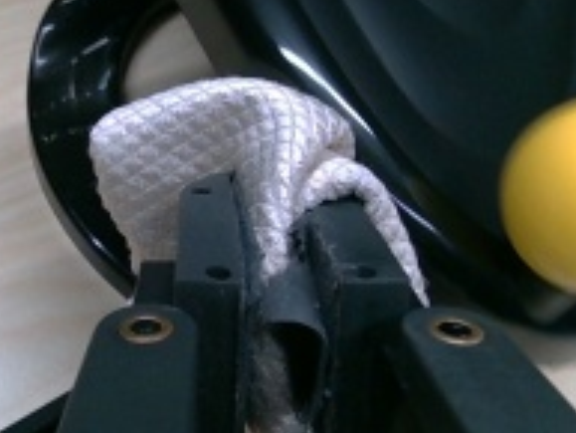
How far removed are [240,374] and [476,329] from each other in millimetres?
28

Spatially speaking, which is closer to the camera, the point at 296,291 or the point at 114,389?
the point at 114,389

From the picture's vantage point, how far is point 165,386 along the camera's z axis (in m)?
0.06

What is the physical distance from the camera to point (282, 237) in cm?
9.5

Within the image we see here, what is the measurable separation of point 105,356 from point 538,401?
0.04 metres

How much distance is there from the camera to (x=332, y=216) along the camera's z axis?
0.10 meters

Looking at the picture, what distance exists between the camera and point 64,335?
0.684ft

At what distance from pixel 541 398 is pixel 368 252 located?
0.092 ft

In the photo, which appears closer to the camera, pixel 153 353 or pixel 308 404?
pixel 153 353

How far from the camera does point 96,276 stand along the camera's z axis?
0.736 feet

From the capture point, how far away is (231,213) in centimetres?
9.5

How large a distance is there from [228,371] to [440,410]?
0.03m

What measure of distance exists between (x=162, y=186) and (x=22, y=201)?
0.14 meters

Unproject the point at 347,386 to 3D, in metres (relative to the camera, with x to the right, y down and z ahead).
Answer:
(0.007, 0.021, 0.082)

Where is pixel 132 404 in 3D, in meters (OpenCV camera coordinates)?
(-0.015, 0.018, 0.060)

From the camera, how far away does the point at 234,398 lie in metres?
0.08

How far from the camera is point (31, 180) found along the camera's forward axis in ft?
0.79

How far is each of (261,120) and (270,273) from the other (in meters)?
0.03

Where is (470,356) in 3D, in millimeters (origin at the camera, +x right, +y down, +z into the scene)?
(19, 15, 72)

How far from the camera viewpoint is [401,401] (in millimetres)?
79

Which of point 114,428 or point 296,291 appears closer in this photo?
point 114,428
